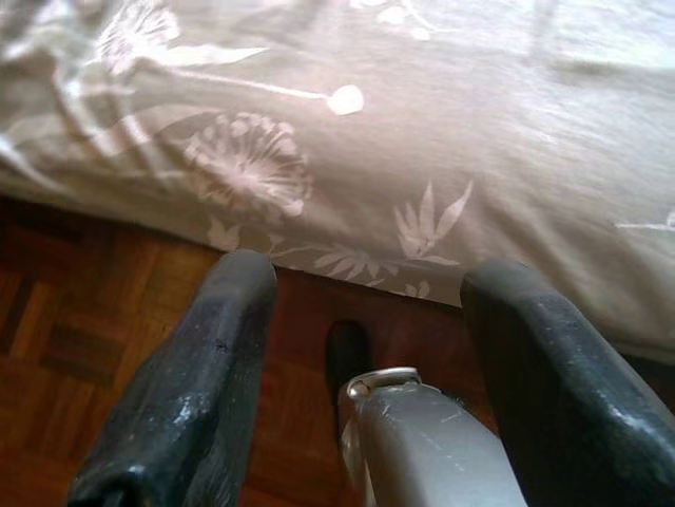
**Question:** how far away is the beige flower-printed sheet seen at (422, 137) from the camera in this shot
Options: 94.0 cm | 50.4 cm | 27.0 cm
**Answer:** 27.0 cm

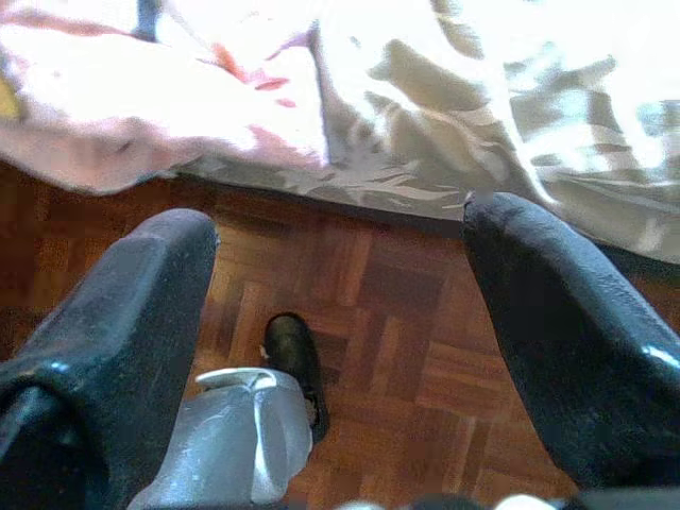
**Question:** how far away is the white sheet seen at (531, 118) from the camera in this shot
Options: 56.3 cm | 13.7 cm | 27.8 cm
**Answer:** 27.8 cm

